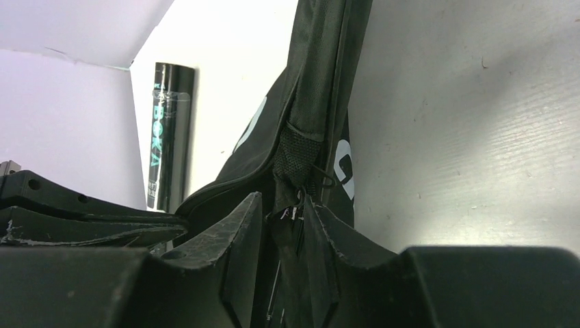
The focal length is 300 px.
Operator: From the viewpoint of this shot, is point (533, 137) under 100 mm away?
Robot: no
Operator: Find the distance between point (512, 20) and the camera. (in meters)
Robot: 0.211 m
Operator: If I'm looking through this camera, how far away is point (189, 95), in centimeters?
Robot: 54.6 cm
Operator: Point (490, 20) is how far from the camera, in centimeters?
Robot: 22.1 cm
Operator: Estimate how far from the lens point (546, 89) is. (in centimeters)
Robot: 19.9 cm
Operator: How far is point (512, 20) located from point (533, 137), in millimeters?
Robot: 86 mm
